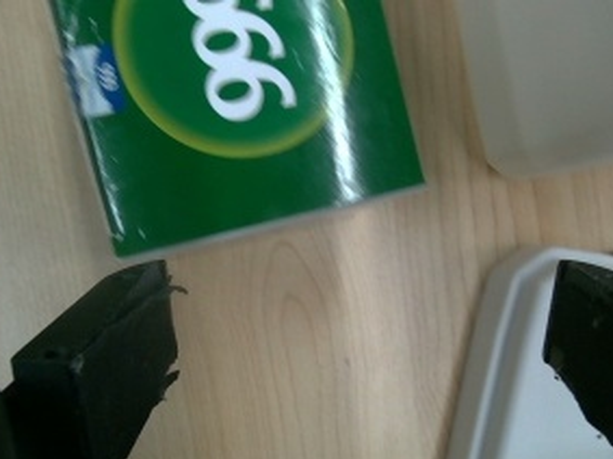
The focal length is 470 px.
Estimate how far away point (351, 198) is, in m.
0.112
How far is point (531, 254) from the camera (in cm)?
19.3
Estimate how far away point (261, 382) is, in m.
0.183
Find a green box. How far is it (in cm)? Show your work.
Position in the image: (237, 94)
Endpoints: (86, 131), (391, 57)
Span in the image = sqrt((391 - 86)^2 + (131 - 57)^2) = 314 px
Real span ≈ 7.3 cm
Distance from the camera = focal length * real span / span in the image = 470 * 7.3 / 314 = 10.9 cm
